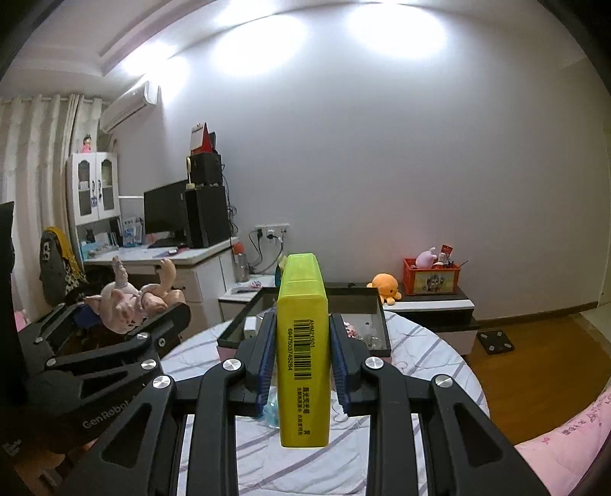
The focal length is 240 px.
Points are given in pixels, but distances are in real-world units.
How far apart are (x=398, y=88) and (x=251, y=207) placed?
1277 mm

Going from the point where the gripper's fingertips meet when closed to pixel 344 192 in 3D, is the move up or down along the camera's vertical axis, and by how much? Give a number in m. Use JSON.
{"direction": "up", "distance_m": 0.457}

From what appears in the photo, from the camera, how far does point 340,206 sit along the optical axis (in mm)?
1408

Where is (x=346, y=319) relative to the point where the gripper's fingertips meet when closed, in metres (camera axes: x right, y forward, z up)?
(0.100, 0.369, -0.091)

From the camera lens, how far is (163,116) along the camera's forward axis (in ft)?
4.945

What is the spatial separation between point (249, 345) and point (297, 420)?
0.042 m

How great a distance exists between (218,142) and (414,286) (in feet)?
5.256

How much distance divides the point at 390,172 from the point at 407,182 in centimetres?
12.3

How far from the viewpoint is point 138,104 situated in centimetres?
139.5

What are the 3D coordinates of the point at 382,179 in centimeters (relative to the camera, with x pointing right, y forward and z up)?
(49.4, 129.9, 49.8)

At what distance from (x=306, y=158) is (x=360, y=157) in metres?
0.337

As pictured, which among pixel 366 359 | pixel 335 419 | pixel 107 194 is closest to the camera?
pixel 366 359

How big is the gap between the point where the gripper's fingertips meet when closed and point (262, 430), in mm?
216

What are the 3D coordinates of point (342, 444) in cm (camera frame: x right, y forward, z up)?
(4.9, 21.3, -21.5)

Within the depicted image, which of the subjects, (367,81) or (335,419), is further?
(367,81)

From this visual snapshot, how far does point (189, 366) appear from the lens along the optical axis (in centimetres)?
36.3

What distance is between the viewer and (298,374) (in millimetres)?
95

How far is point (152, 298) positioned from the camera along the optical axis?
127 mm

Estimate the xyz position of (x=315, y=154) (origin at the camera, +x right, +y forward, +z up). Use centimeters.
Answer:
(9.1, 134.9, 66.1)

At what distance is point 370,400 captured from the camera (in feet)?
0.211

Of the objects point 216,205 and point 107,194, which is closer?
point 216,205

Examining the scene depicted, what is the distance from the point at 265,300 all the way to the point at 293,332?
1.565 feet

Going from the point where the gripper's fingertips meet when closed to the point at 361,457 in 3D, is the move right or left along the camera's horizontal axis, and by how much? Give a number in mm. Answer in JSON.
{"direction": "right", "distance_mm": 67}

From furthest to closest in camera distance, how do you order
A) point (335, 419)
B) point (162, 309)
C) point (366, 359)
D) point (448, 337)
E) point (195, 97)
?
point (195, 97) > point (448, 337) > point (335, 419) > point (162, 309) > point (366, 359)

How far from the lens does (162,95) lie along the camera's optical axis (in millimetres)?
1453

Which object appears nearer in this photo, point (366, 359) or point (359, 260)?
point (366, 359)

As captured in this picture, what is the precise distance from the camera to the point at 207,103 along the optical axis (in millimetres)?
1393
